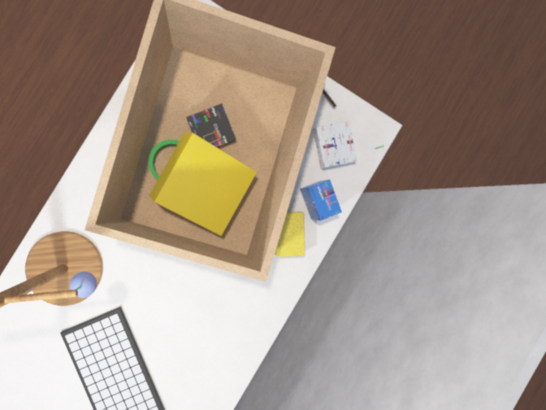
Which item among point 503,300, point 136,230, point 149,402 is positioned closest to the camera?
point 136,230

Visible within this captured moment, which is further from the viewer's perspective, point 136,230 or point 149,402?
point 149,402

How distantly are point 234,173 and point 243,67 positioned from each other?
0.23 metres

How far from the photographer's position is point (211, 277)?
90.2 centimetres

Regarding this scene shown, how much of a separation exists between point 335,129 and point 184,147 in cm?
32.5

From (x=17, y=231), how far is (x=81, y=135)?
0.47 meters

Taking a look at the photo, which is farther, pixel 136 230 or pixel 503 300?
pixel 503 300

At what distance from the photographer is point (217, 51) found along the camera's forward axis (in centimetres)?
83.9

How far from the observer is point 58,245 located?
83.8 cm

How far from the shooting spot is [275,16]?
6.079ft

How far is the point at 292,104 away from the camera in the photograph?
0.92 metres

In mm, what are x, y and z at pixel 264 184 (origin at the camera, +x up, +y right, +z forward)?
(44, -19, 916)

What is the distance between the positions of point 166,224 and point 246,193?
0.591 feet

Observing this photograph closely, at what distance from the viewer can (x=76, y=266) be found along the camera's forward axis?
84.4 centimetres

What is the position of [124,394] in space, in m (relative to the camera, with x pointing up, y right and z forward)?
(-0.387, -0.304, 0.859)

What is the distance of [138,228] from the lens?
790mm

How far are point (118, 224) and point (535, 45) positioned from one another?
2.10m

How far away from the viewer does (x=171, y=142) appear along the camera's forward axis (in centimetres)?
86.0

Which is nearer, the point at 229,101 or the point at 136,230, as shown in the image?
the point at 136,230

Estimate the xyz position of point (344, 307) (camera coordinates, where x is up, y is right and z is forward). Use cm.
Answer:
(-32.3, 22.6, 138.2)

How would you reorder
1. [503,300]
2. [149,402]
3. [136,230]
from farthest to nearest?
[149,402]
[503,300]
[136,230]

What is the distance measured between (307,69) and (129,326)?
62.4 centimetres

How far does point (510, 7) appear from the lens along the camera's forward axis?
202.7 centimetres
